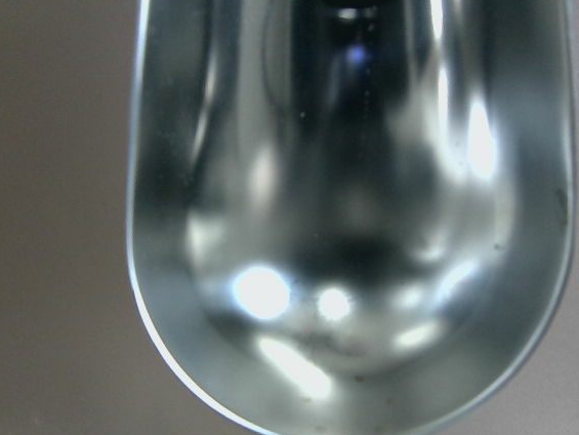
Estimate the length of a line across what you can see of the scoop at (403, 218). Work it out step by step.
Actual size ≈ 10.1 cm
Opposite edges: (127, 218), (572, 218)
Size in pixels = 572 - 127 = 445 px
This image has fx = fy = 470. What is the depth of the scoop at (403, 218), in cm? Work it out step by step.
Depth = focal length * actual size / size in pixels = 470 * 10.1 / 445 = 10.7 cm
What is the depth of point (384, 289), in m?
0.101
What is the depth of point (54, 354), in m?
0.215
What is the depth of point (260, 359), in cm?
9.2
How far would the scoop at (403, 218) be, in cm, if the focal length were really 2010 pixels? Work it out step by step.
Depth = focal length * actual size / size in pixels = 2010 * 10.1 / 445 = 45.6 cm
